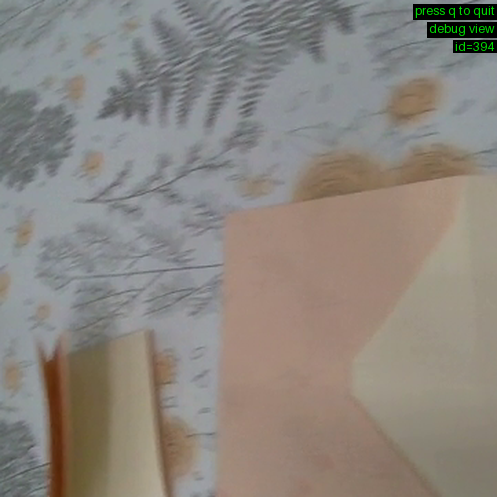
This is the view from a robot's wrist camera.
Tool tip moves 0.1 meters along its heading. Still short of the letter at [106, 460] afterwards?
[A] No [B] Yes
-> B
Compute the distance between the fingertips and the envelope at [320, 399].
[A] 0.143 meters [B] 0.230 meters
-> A
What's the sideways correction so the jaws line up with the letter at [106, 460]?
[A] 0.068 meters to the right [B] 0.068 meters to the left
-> B
